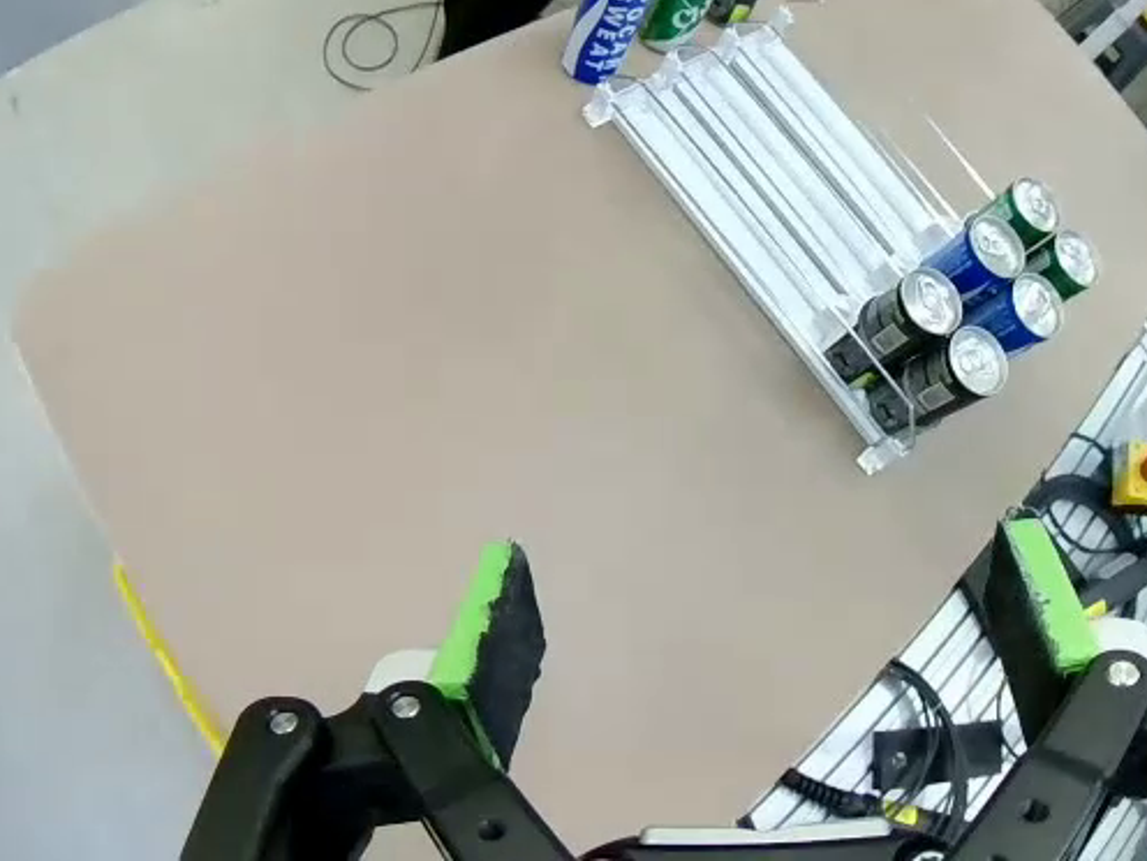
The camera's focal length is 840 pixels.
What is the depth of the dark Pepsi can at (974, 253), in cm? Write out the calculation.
Physical size ≈ 5.1 cm
Endpoints: (958, 236), (1005, 286)
Size in pixels = √((1005 - 958)² + (286 - 236)²) = 69 px
Distance from the camera = focal length × physical size / size in pixels = 840 × 5.1 / 69 = 62.1 cm
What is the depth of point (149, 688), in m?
1.04
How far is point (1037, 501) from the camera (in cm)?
88.0
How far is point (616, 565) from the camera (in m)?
0.55
